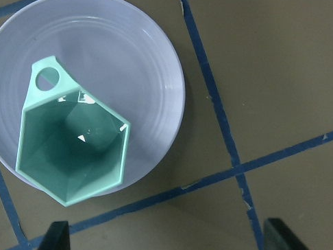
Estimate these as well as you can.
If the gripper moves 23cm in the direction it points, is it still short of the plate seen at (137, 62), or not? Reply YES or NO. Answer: NO
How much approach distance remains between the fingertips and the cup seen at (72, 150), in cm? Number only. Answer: 16.7
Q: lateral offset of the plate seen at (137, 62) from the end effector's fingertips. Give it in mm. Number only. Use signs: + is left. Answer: 15
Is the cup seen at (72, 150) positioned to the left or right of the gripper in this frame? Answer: left
